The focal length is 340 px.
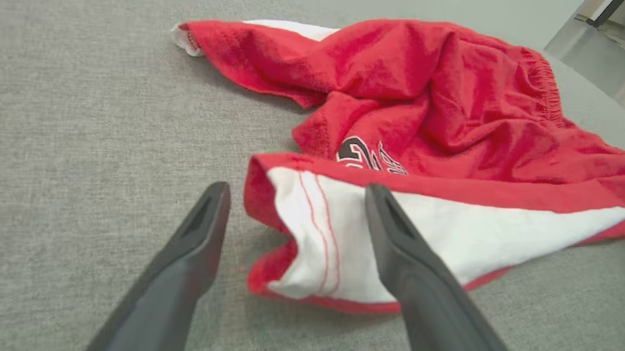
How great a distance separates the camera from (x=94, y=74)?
0.162 metres

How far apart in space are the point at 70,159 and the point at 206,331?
0.289ft

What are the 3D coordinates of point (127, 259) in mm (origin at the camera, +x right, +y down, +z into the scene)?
(-66, 30, 115)

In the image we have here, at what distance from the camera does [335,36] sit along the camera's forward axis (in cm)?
19.3

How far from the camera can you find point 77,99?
0.488ft

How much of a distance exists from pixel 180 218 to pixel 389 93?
0.428ft

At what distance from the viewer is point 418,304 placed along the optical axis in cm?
7.2

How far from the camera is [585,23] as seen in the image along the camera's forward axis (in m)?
3.583

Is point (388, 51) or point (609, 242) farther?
point (609, 242)

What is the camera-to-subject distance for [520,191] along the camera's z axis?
0.178 meters

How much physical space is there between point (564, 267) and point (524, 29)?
985mm

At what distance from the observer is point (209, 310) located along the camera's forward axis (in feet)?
0.380

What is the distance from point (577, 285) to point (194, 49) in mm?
261

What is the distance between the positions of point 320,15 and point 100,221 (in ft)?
0.883

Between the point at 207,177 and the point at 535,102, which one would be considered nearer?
the point at 207,177

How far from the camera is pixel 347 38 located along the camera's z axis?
0.638 feet

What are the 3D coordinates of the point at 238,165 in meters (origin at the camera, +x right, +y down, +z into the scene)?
(-0.035, -0.005, 0.158)

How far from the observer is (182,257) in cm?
7.5

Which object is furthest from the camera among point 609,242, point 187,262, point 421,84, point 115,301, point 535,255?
point 609,242

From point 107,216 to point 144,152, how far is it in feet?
0.113

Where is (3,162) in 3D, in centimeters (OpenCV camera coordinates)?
(-11.9, -0.5, 11.8)

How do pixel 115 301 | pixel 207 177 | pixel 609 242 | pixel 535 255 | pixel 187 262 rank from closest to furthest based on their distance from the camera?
pixel 187 262, pixel 115 301, pixel 207 177, pixel 535 255, pixel 609 242

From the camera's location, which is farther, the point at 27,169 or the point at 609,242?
the point at 609,242
